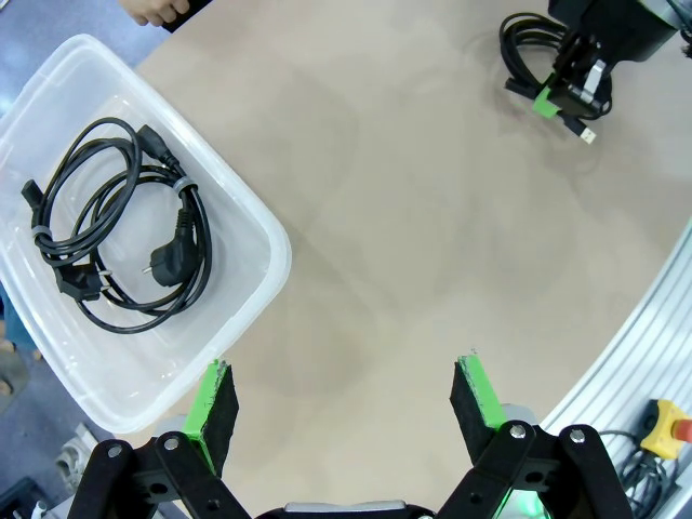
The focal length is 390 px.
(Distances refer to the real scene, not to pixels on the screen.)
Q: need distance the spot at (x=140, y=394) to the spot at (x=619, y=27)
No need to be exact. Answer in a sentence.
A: In the real scene, the spot at (x=140, y=394) and the spot at (x=619, y=27) are separated by 0.50 metres, point to point.
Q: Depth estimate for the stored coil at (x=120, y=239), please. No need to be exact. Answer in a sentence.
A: The camera sees the stored coil at (x=120, y=239) at a depth of 0.36 metres.
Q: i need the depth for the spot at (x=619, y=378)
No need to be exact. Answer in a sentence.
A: From the look of it, the spot at (x=619, y=378) is 0.48 metres from the camera.
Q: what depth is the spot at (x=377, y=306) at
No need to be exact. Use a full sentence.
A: The camera's distance to the spot at (x=377, y=306) comes out to 0.35 metres.
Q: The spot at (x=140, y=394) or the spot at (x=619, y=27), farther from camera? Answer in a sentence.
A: Of the two, the spot at (x=140, y=394) and the spot at (x=619, y=27), the farther is the spot at (x=140, y=394).
